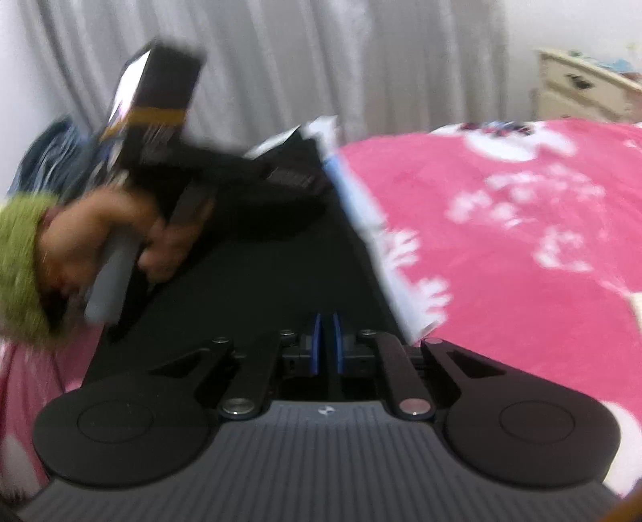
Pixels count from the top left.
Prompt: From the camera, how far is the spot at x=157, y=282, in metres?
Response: 0.199 m.

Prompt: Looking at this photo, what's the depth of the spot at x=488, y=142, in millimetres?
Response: 328 mm.

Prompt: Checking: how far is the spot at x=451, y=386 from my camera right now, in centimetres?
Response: 6.4 cm.

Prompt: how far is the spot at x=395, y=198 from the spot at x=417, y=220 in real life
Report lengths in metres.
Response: 0.038 m.

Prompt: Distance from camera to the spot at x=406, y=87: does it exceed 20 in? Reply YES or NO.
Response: YES.

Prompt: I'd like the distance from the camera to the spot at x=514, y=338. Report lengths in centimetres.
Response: 16.7 cm.

